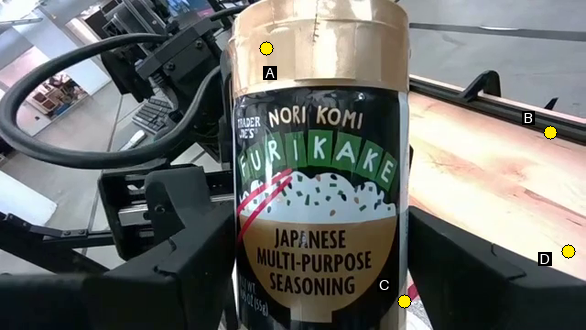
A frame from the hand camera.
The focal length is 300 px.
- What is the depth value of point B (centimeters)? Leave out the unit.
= 43.2
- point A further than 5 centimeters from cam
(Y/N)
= Y.
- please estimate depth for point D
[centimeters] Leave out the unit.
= 33.1
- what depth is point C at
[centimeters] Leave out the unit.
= 8.8
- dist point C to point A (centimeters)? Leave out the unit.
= 8.3
